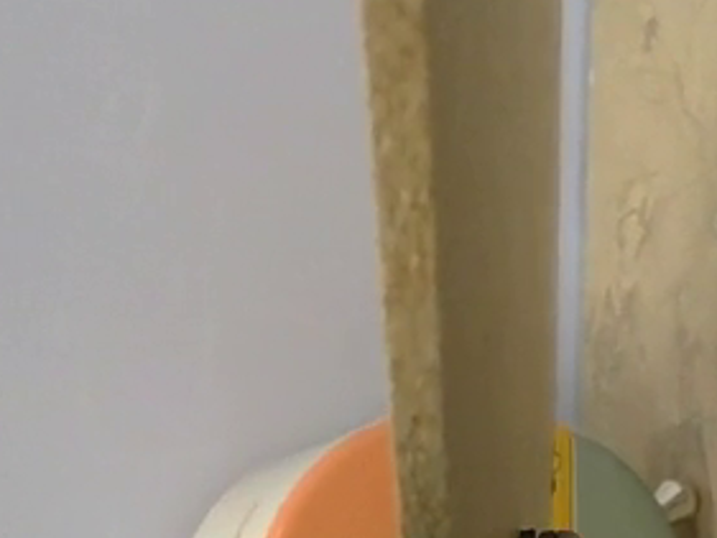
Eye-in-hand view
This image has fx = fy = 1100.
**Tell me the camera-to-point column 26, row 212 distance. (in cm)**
About 65.5 centimetres.

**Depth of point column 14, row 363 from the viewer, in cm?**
About 63.7 centimetres.

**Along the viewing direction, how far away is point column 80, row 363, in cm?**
About 64.9 centimetres.

